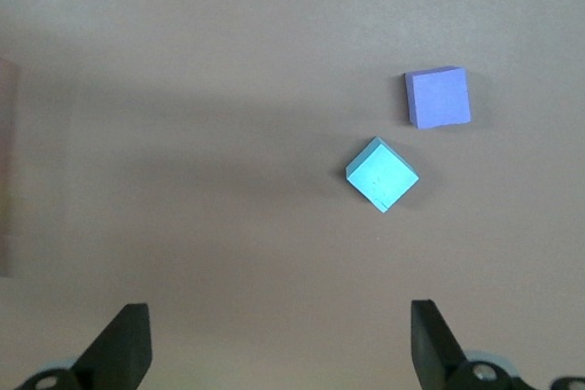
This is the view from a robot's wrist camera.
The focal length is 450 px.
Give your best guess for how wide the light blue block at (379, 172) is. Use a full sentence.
A grasp on the light blue block at (379, 172) requires a jaw opening of about 6.9 cm.

